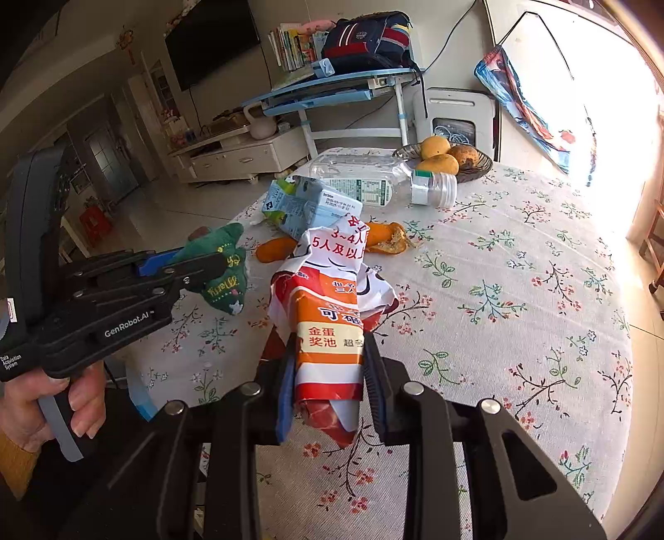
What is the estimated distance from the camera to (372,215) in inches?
10.92

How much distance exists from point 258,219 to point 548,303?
1.120 feet

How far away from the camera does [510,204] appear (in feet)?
0.777

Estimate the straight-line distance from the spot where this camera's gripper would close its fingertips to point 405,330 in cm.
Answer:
6.4

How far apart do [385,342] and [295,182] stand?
0.192m

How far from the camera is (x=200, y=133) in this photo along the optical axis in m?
2.025

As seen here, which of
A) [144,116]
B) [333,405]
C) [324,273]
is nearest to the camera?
[333,405]

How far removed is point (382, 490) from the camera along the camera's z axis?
0.323 feet

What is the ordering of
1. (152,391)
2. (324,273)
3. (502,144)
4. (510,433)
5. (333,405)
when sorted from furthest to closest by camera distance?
(502,144) → (152,391) → (324,273) → (333,405) → (510,433)

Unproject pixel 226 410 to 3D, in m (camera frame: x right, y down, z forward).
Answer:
(-0.031, 0.039, 0.064)

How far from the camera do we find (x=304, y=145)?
1.422 m

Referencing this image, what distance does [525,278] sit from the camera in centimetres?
16.8

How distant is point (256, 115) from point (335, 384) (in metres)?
1.593

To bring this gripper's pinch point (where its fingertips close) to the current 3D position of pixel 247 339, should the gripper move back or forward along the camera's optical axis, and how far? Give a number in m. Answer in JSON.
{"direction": "forward", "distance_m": 0.065}

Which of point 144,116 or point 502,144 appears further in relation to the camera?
point 144,116

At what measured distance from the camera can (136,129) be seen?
269.9 centimetres

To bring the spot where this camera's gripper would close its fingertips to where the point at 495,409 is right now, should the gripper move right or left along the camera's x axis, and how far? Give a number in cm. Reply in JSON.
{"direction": "right", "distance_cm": 5.0}

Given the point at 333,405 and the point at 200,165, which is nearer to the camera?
the point at 333,405

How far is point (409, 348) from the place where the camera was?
0.522ft

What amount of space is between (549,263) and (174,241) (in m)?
1.739

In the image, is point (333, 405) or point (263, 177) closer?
point (333, 405)

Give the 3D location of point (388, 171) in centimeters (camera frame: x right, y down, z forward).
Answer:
(5.7, -10.9, 23.8)

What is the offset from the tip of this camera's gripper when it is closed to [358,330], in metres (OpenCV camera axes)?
(0.011, -0.014, -0.018)

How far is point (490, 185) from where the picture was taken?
0.274 meters

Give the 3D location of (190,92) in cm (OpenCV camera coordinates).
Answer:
(-138.6, -182.7, 171.2)

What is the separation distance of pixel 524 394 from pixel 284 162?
1.542 metres

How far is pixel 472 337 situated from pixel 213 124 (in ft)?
6.751
